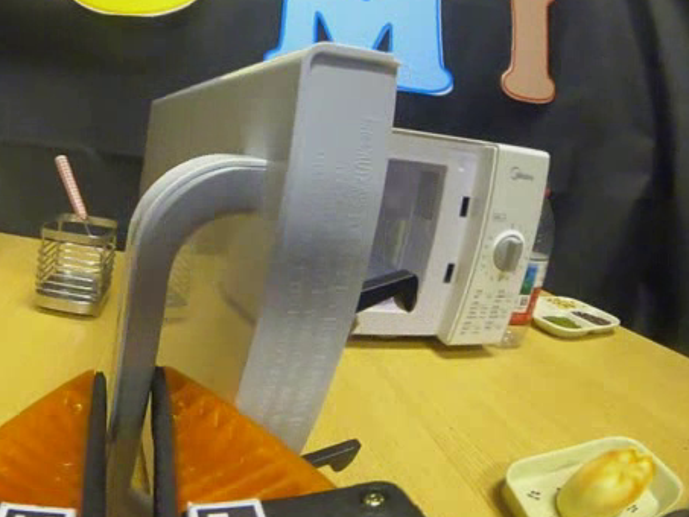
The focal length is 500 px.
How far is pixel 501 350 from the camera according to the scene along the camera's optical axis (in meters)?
0.556

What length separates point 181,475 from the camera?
3.57 inches

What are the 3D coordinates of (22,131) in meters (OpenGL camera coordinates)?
(-0.485, 0.220, -0.620)

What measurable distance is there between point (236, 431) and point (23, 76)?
0.764 metres

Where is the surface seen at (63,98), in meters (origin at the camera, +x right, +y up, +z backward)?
(-0.418, 0.282, -0.632)

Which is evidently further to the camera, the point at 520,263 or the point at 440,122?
the point at 440,122

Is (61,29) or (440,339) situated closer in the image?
(440,339)

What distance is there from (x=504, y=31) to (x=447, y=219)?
0.564 m

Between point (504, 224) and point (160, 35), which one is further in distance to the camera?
point (160, 35)

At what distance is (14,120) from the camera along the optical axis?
2.007 feet

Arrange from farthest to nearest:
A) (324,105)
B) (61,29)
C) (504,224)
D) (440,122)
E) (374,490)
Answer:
1. (440,122)
2. (61,29)
3. (504,224)
4. (324,105)
5. (374,490)

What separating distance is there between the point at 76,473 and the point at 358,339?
17.68 inches

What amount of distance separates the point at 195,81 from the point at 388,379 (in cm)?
56.2

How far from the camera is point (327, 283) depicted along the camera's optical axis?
128 mm

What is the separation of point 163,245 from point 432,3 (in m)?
0.831

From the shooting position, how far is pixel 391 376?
45.7cm

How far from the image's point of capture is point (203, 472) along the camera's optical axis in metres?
0.093

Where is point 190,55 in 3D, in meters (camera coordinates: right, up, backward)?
(-0.219, 0.357, -0.678)

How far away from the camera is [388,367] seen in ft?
1.552

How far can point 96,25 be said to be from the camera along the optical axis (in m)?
0.619

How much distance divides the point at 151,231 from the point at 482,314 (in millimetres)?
446

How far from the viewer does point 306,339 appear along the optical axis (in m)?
0.131

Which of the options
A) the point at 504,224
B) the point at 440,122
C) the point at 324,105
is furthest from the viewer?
the point at 440,122
